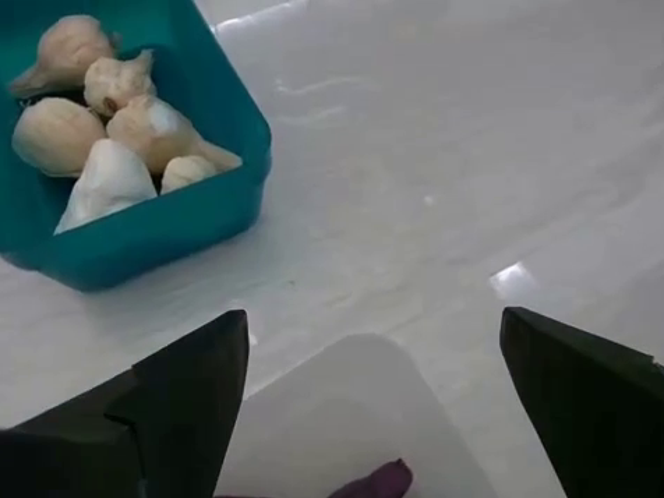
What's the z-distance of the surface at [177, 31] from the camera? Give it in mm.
Approximately 293mm.
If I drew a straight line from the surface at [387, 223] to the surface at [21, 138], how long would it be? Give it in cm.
Looks like 20.0cm.
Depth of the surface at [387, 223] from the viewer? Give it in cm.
About 26.5cm.
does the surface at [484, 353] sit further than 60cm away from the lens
No.
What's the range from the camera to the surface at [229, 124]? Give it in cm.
It's about 25.9cm away.
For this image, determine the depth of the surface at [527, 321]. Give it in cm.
Its depth is about 9.3cm.
